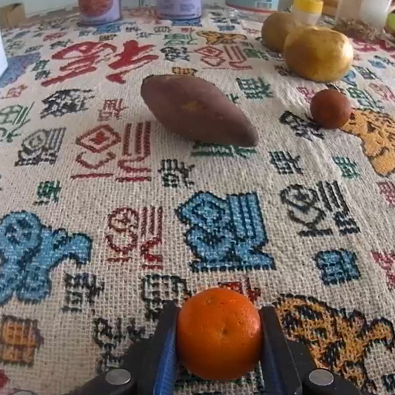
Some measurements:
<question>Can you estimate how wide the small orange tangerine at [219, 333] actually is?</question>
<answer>2.7 cm</answer>
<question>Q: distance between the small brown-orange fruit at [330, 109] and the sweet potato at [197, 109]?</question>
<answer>10.0 cm</answer>
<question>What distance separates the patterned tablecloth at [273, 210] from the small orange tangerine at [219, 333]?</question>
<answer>8.8 cm</answer>
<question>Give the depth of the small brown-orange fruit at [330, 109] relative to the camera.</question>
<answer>21.0 cm</answer>
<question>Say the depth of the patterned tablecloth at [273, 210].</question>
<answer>16.9 cm</answer>
